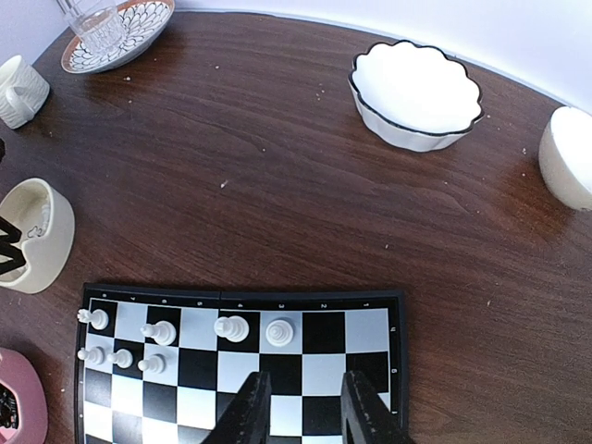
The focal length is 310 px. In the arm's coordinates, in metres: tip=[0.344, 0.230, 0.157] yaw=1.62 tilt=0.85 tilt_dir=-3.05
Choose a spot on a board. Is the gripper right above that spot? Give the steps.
Board: at (348, 330)
Where the gripper would land: (315, 370)
Gap right in the image: about 0.025 m
Gap up in the image: about 0.029 m
Image right, in the arm's axes = (cos(yaw), sin(yaw)) = (cos(1.62), sin(1.62)) = (-0.049, 0.999)
Image up, in the arm's axes = (-sin(yaw), cos(yaw)) = (-0.999, -0.049)
Move = gap right * image right + gap up * image up = 0.025 * (-0.049, 0.999) + 0.029 * (-0.999, -0.049) = (-0.030, 0.024) m
Goal = tip + move = (0.344, 0.230) + (-0.030, 0.024) = (0.314, 0.254) m
Length of the move = sqrt((-0.030)^2 + 0.024^2) = 0.038 m
Lined up (within 0.02 m)? 0.038 >= 0.02, so no
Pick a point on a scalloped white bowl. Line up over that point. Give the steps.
Scalloped white bowl: at (418, 99)
Where the gripper would land: (315, 370)
Gap right in the image: about 0.124 m
Gap up in the image: about 0.259 m
Image right, in the arm's axes = (cos(yaw), sin(yaw)) = (cos(1.62), sin(1.62)) = (-0.049, 0.999)
Image up, in the arm's axes = (-sin(yaw), cos(yaw)) = (-0.999, -0.049)
Move = gap right * image right + gap up * image up = 0.124 * (-0.049, 0.999) + 0.259 * (-0.999, -0.049) = (-0.265, 0.111) m
Goal = tip + move = (0.344, 0.230) + (-0.265, 0.111) = (0.079, 0.341) m
Length of the move = sqrt((-0.265)^2 + 0.111^2) = 0.287 m
Lined up before moving (within 0.02 m)? 0.287 >= 0.02, so no
